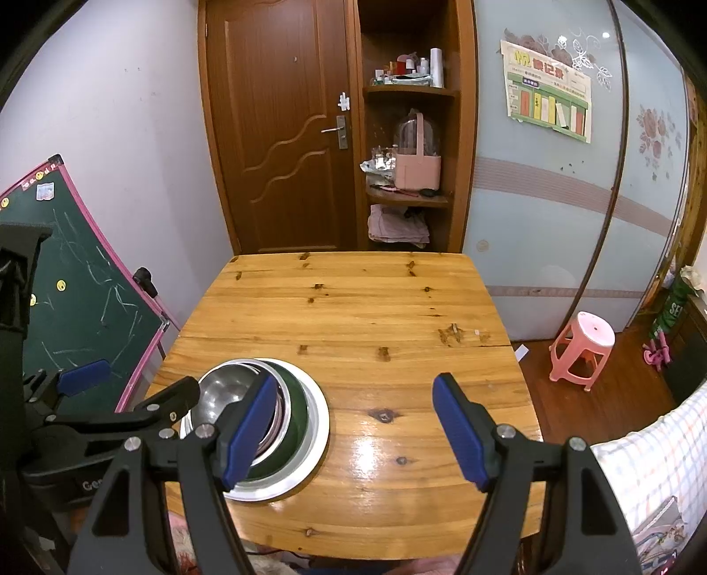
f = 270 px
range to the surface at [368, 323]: 50.3 centimetres.
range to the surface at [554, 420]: 90.5 centimetres.
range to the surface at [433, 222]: 112.6 centimetres.
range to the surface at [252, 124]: 120.3 centimetres.
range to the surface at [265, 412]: 10.5 centimetres.
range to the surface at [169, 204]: 102.0 centimetres.
